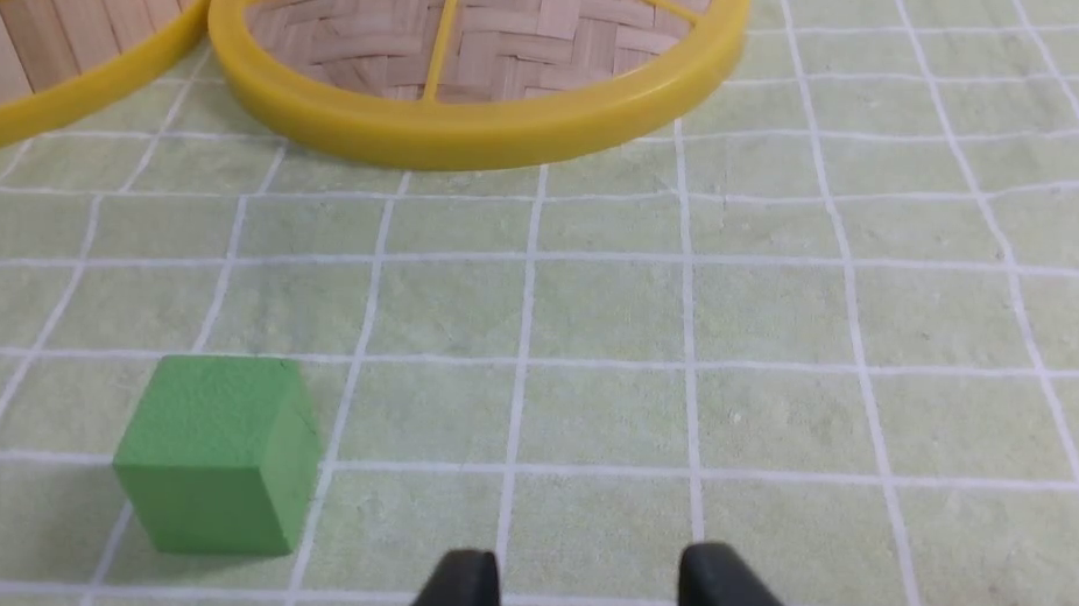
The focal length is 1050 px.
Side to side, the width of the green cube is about five centimetres.
